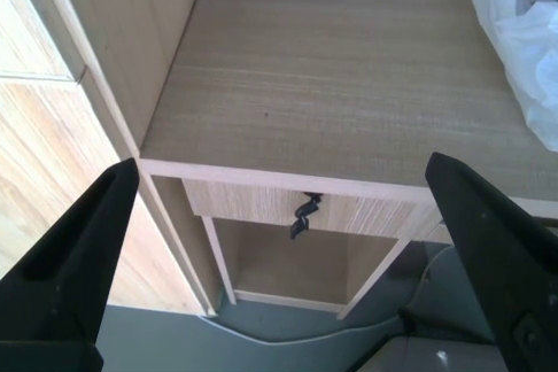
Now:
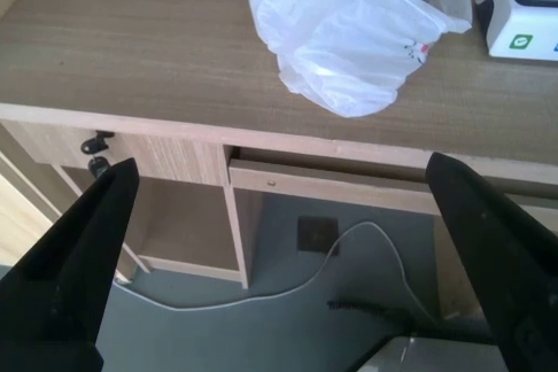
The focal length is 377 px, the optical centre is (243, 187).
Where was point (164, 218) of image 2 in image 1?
[255, 248]
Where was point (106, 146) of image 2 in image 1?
[316, 208]
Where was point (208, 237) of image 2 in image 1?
[304, 267]
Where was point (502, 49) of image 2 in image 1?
out of view
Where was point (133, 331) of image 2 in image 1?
[227, 369]
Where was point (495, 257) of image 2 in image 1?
on the gripper
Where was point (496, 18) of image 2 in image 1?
out of view
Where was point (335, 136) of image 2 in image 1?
out of view
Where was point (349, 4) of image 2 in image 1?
out of view
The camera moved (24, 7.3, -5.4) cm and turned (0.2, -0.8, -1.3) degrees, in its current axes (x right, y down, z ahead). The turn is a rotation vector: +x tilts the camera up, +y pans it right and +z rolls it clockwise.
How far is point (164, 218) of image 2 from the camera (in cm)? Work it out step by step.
Same point in image 1: (255, 248)
Lens distortion: small
Corrected for the turn = (255, 248) rotated by (-0.2, 0.8, 1.3) degrees = (259, 250)
Disparity in x = 259 - 164 = 95 px
Pixels from centre = 259 - 243 = 16 px
Depth = (focal length * move right - pixels from centre * move ahead) / disparity = (377 * 24 - 16 * (-5.4)) / 95 = (9048 - (-86.4)) / 95 = 9134.4 / 95 = 96.2 cm
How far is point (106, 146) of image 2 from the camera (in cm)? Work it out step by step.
Same point in image 1: (316, 208)
Lens distortion: small
Corrected for the turn = (316, 208) rotated by (-0.2, 0.8, 1.3) degrees = (321, 211)
Disparity in x = 321 - 106 = 215 px
Pixels from centre = 321 - 243 = 78 px
Depth = (focal length * move right - pixels from centre * move ahead) / disparity = (377 * 24 - 78 * (-5.4)) / 215 = (9048 - (-421.2)) / 215 = 9469.2 / 215 = 44.0 cm
